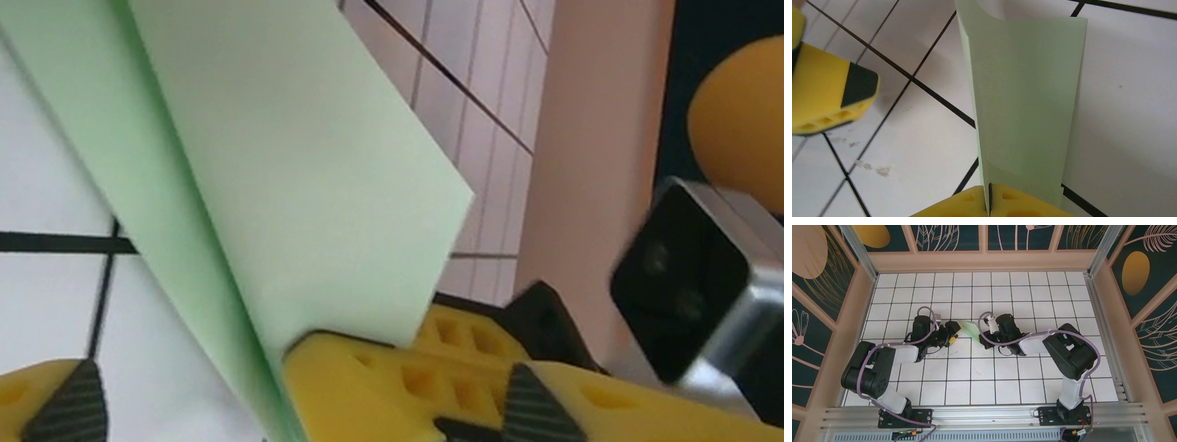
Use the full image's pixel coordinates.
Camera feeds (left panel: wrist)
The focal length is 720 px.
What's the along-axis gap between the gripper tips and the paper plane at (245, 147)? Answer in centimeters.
6.0 centimeters
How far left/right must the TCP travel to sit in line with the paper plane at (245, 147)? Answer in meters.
left by 0.012 meters
